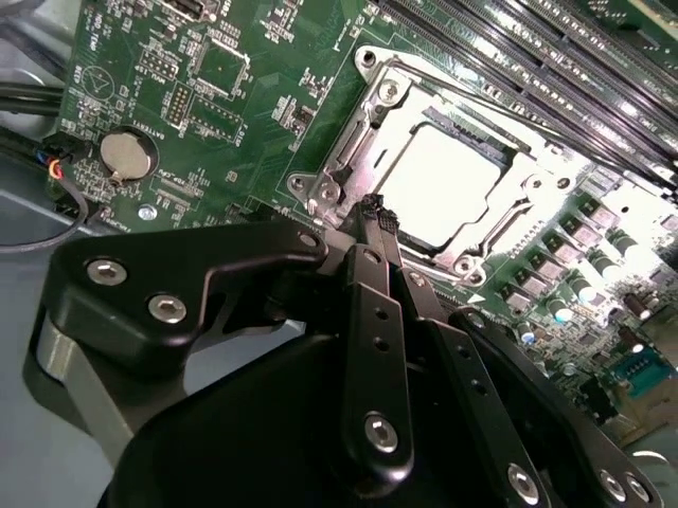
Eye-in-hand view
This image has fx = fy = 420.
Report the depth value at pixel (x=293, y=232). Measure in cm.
around 11.1 centimeters

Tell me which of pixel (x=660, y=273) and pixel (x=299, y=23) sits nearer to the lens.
pixel (x=299, y=23)

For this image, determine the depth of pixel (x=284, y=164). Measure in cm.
around 17.3 centimeters

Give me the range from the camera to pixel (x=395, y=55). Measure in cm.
around 14.7 centimeters

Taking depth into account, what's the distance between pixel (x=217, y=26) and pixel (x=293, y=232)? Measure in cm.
around 8.8 centimeters

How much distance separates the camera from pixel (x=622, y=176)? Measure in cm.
around 16.7 centimeters

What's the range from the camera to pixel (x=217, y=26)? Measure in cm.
around 14.7 centimeters

